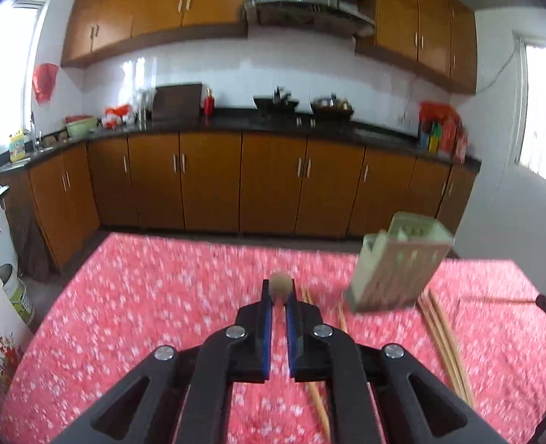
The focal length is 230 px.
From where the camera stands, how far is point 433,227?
0.967 ft

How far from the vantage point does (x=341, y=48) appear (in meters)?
1.42

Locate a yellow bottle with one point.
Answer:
[16, 146]

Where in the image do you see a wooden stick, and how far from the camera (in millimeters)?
[280,281], 112 millimeters

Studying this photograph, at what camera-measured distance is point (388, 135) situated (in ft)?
5.74

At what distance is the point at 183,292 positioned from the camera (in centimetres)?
32.1

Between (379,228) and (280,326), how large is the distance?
59.52 inches

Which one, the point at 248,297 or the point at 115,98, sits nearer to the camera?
the point at 248,297

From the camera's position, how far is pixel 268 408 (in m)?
0.18

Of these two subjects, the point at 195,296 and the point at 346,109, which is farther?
the point at 346,109

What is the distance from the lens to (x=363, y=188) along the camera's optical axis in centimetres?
142.3

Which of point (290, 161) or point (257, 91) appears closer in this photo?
point (290, 161)

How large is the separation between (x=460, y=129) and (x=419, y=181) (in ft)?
2.38

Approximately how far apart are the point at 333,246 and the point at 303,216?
0.31 meters

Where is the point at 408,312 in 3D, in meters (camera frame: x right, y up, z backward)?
(0.224, -0.149, -0.313)

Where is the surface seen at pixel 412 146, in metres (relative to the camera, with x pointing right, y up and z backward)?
(1.078, 0.599, -1.494)

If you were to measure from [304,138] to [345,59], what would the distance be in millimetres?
955

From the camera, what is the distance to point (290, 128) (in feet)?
4.16

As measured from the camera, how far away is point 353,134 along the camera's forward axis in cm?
140.0
